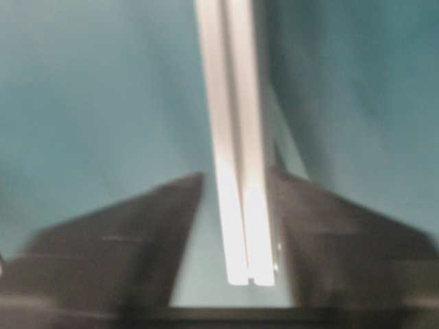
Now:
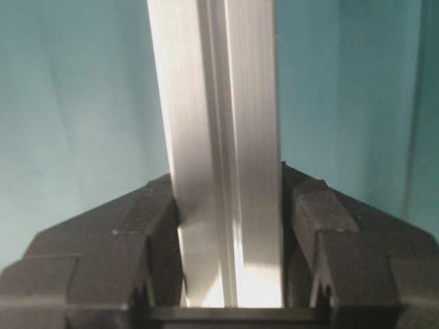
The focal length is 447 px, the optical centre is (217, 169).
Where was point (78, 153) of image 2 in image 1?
out of view
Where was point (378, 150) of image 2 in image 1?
out of view
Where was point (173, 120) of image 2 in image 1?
moved
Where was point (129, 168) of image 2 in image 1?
out of view
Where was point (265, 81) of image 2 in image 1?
moved
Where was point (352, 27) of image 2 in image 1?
out of view
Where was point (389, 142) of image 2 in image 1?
out of view
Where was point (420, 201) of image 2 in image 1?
out of view
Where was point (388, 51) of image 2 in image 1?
out of view
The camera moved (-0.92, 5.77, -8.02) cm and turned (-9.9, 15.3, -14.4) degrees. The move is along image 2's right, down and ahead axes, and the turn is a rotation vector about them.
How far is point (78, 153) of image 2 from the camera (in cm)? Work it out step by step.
In image 1: out of view, so can't triangulate
Estimated depth ~ 39.6 cm
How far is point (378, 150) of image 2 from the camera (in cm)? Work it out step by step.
In image 1: out of view, so can't triangulate
Estimated depth ~ 36.0 cm
